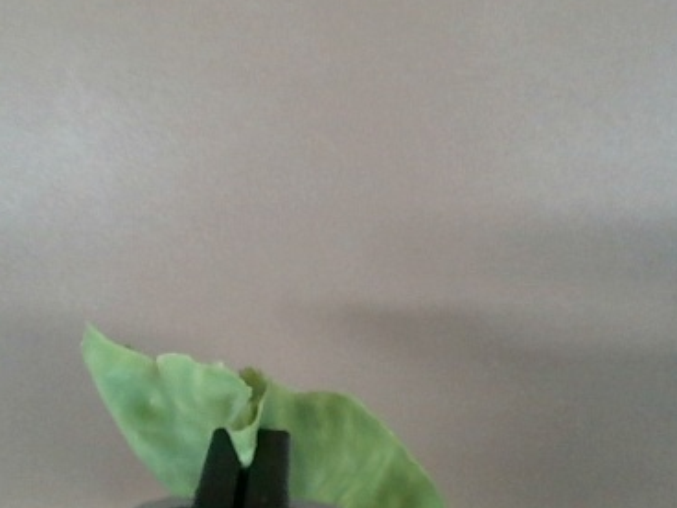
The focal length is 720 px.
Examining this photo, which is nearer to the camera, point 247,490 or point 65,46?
point 247,490

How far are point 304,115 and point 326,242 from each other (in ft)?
0.209

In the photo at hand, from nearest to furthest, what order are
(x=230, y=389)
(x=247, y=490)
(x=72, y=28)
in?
(x=247, y=490) → (x=230, y=389) → (x=72, y=28)

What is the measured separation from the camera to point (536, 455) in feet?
1.203

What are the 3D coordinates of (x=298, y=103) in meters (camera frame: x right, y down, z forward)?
(-0.020, -0.074, 0.350)

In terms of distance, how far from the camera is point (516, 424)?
1.198ft

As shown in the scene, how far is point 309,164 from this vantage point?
35.2 cm

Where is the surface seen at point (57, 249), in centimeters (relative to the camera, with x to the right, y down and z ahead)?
(-14.3, -0.2, 35.5)

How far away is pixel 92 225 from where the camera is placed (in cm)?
35.4

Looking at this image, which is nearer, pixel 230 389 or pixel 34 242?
pixel 230 389

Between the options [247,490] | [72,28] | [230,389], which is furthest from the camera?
[72,28]

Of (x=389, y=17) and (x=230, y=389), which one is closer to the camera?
(x=230, y=389)

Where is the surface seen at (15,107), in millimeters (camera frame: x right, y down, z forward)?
(-164, -74, 348)

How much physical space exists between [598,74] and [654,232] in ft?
0.268

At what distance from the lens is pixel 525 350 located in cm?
36.2

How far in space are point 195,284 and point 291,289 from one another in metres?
0.048

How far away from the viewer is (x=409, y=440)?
0.365 m

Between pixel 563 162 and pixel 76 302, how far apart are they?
253 millimetres

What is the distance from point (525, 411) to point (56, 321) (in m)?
0.241

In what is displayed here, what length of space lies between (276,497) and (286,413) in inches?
1.09

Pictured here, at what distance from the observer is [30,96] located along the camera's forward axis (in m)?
0.348

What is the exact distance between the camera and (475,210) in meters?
0.355

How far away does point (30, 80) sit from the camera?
0.347 m
